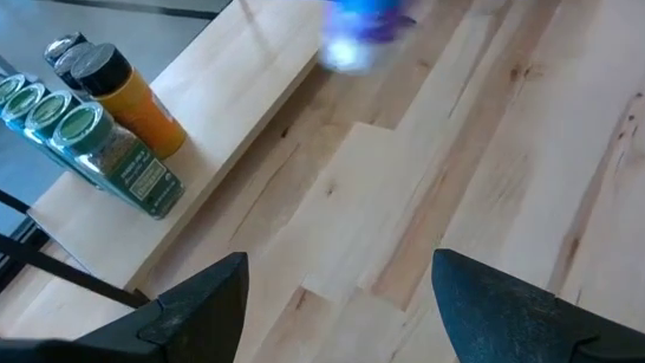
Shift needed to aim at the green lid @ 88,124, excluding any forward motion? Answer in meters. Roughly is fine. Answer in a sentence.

Shift 0.17 m to the left and 0.01 m up.

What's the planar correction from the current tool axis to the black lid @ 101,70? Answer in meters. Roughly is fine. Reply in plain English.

0.18 m to the left and 0.05 m up to line up with the black lid @ 101,70.

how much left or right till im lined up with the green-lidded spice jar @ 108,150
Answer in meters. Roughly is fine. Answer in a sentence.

It comes to 0.16 m to the left.

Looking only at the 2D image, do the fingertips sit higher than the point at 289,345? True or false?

True.

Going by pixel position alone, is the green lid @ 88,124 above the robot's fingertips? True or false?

True.

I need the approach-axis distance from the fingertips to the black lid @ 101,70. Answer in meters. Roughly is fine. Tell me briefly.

The black lid @ 101,70: 0.24 m.

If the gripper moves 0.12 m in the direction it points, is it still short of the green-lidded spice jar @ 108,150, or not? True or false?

true

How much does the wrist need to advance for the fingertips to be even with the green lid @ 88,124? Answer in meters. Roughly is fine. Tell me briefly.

Around 0.18 m to go.

